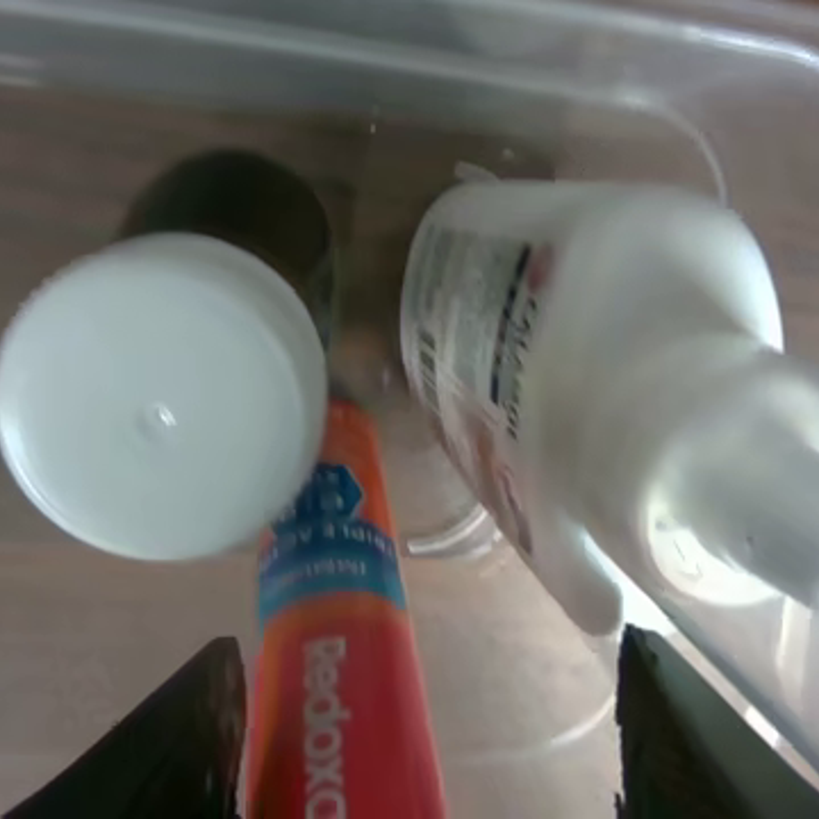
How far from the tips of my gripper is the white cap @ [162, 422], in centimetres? 4.9 centimetres
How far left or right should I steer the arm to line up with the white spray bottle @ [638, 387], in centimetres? 2.5 centimetres to the right
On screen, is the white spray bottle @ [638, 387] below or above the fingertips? above
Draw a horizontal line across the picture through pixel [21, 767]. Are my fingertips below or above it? above
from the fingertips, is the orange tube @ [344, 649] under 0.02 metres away yep
